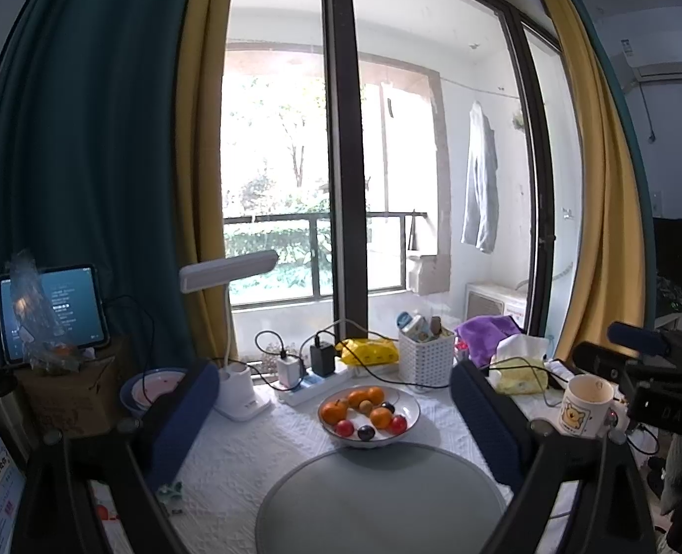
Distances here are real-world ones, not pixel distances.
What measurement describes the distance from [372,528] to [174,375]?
17.26 inches

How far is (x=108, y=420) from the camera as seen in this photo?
0.338m

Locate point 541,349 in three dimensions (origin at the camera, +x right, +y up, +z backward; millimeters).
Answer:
(412, -146, -509)

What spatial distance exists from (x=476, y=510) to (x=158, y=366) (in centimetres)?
64.0

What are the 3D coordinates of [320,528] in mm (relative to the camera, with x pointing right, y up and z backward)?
(-21, -302, -271)

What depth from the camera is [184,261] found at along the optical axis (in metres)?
0.490

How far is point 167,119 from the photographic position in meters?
0.402

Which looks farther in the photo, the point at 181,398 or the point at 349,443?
the point at 349,443

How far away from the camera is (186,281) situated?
36.1 centimetres

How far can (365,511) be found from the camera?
0.297m

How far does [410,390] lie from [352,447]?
0.689 feet

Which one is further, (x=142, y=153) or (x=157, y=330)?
(x=157, y=330)

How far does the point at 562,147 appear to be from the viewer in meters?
1.420

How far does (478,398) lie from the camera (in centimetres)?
8.7

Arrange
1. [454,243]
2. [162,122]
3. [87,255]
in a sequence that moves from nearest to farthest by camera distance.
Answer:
[162,122]
[87,255]
[454,243]

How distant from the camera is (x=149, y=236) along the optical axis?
47.0 centimetres

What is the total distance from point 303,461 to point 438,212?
2155 mm

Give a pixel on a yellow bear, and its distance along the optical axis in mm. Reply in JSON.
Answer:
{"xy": [574, 414], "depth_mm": 343}
